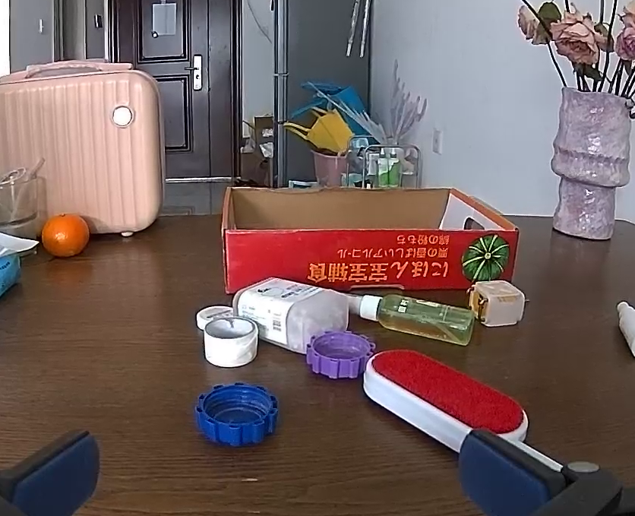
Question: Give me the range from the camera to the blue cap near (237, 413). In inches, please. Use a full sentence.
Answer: The distance from the camera to the blue cap near (237, 413) comes out to 14.9 in.

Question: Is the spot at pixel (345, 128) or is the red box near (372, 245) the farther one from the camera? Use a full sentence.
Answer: Checking the spot at pixel (345, 128) against the red box near (372, 245), the farther from the camera turns out to be the spot at pixel (345, 128).

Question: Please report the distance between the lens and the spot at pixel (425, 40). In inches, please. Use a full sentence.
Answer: Relative to the camera, the spot at pixel (425, 40) sits at a depth of 90.8 in.

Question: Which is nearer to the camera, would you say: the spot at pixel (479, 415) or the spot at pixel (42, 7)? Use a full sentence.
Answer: Depth-wise, of the spot at pixel (479, 415) and the spot at pixel (42, 7), the nearer is the spot at pixel (479, 415).

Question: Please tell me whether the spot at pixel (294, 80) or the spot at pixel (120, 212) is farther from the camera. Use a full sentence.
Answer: Seen from the camera, of the spot at pixel (294, 80) and the spot at pixel (120, 212) the further one is the spot at pixel (294, 80).

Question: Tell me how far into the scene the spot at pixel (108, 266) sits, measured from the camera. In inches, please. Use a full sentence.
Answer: The depth of the spot at pixel (108, 266) is 26.5 in.

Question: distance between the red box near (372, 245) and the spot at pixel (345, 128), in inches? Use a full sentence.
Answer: In the real scene, the red box near (372, 245) and the spot at pixel (345, 128) are separated by 94.1 in, point to point.

